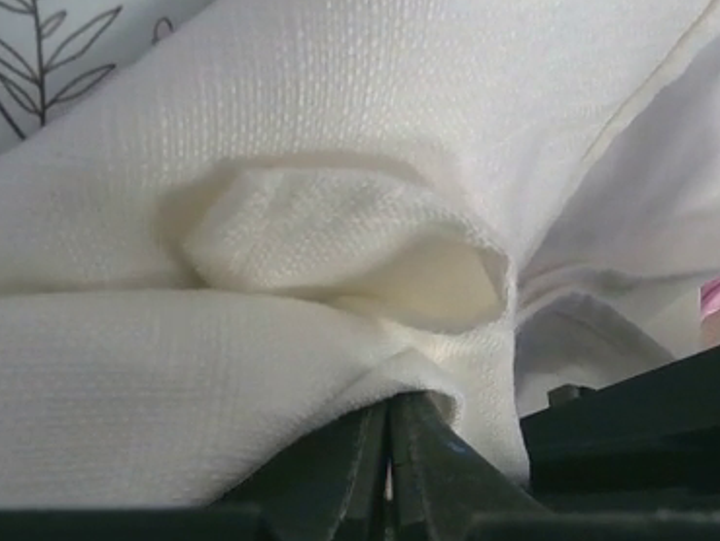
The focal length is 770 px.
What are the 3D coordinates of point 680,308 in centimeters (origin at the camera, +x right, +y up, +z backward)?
(10.5, -1.2, -24.5)

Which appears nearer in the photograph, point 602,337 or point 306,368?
point 306,368

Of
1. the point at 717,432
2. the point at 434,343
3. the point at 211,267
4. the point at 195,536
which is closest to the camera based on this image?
the point at 195,536

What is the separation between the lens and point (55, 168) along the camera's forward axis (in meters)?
0.078

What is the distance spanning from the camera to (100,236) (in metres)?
0.085

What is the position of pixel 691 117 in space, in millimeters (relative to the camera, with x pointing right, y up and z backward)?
(86, 40, -195)

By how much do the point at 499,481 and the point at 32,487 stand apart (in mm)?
53

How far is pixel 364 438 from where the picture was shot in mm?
101

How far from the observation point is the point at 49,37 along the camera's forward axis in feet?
0.238

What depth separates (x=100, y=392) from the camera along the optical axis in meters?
0.087

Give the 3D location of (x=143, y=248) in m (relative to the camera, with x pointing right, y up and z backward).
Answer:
(-0.025, 0.003, -0.089)

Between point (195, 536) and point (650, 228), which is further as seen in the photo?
point (650, 228)

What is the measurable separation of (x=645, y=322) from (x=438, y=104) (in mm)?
151

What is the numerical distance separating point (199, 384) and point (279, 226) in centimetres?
2.2

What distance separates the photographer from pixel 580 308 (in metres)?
0.209

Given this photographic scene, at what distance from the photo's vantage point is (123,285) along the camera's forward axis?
0.091m

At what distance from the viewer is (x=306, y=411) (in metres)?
0.102

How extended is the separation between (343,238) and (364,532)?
1.76 inches

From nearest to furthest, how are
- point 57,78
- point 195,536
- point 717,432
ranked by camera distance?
point 195,536 → point 57,78 → point 717,432

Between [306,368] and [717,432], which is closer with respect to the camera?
[306,368]

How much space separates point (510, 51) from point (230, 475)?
71mm

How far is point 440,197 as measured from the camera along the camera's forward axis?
116mm
